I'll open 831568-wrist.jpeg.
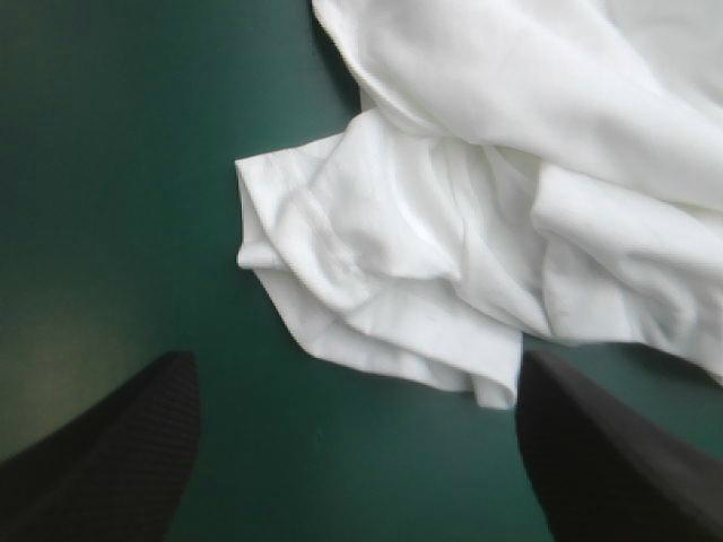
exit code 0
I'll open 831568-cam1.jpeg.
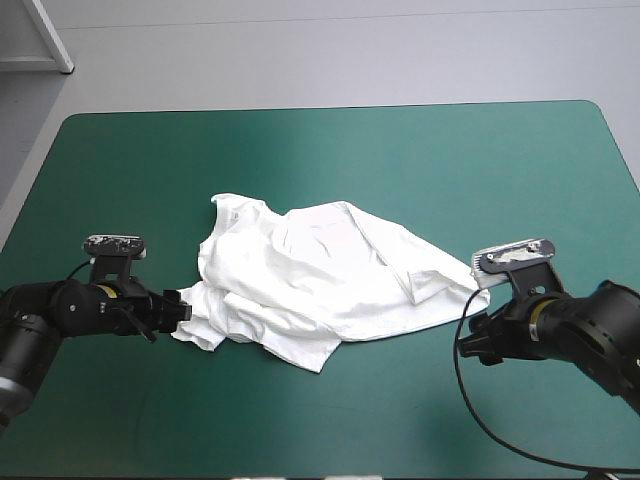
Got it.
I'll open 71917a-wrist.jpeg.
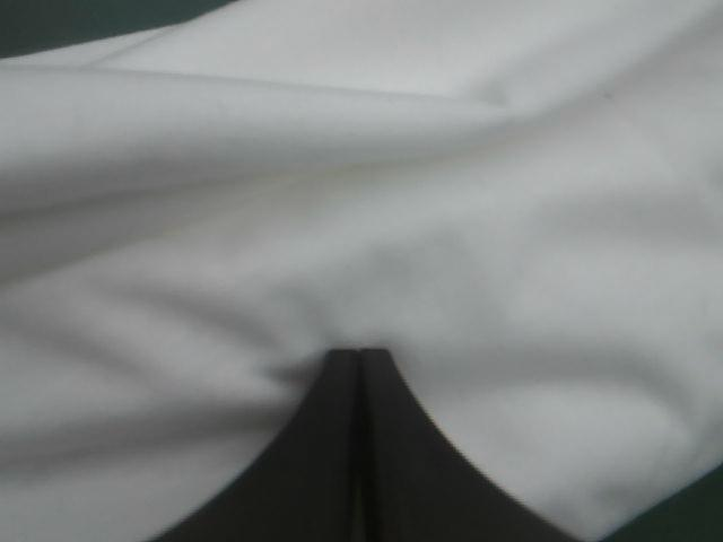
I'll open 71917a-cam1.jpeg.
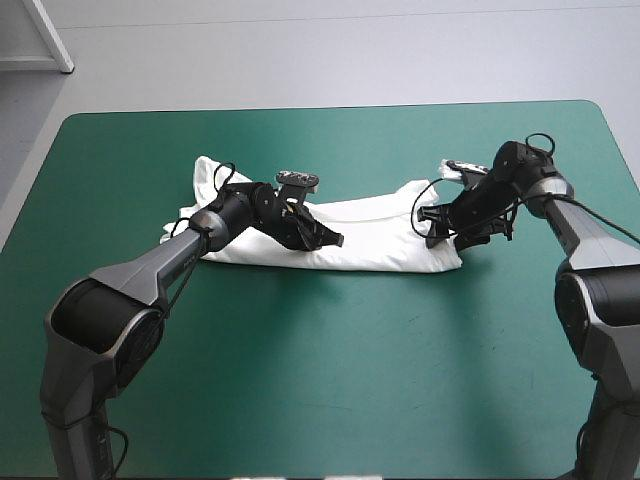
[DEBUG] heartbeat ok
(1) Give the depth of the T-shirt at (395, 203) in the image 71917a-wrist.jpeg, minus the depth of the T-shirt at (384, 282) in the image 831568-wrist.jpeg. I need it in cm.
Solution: -11.1 centimeters
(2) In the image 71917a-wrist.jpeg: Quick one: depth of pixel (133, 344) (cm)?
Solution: 11.6 centimeters
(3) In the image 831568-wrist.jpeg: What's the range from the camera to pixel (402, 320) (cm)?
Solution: 24.0 centimeters
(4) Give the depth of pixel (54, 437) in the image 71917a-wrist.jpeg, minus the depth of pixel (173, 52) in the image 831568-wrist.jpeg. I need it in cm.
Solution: -14.5 centimeters
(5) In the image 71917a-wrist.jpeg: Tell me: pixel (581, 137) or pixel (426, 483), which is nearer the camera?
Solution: pixel (426, 483)
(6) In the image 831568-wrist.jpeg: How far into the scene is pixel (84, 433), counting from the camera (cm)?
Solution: 8.4 centimeters
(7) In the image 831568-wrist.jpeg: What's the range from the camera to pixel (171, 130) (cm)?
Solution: 25.4 centimeters
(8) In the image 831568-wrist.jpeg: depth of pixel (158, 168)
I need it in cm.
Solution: 25.1 centimeters
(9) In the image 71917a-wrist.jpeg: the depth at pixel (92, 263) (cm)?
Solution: 11.9 centimeters
